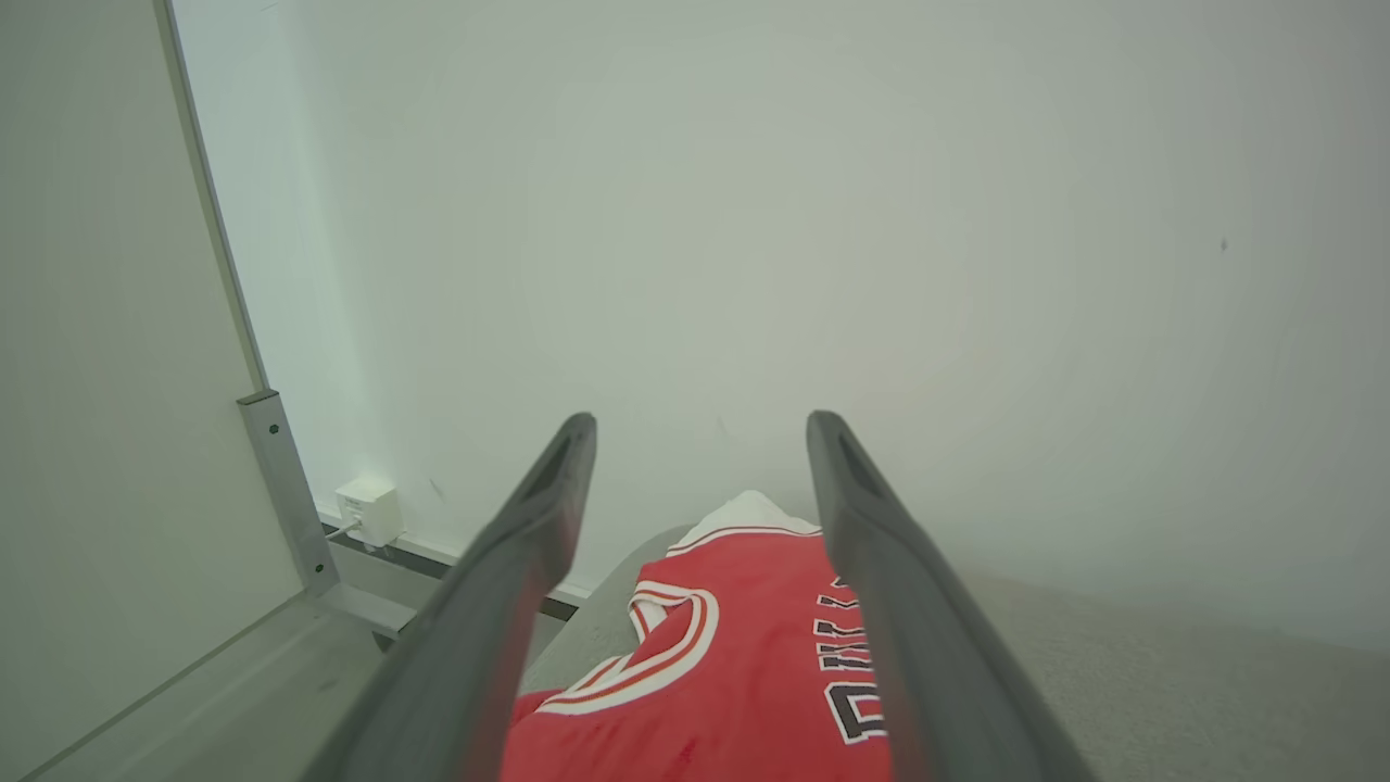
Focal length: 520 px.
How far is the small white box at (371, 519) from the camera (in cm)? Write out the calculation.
True size ≈ 12.3 cm
Edge pixels: (361, 476), (378, 546)
Apparent size = √((378 − 361)² + (546 − 476)²) = 72 px
Depth = focal length × true size ÷ apparent size = 520 × 12.3 ÷ 72 = 88.8 cm
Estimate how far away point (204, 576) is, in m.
0.64
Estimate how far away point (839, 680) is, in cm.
24.5
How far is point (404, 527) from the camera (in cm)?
89.0
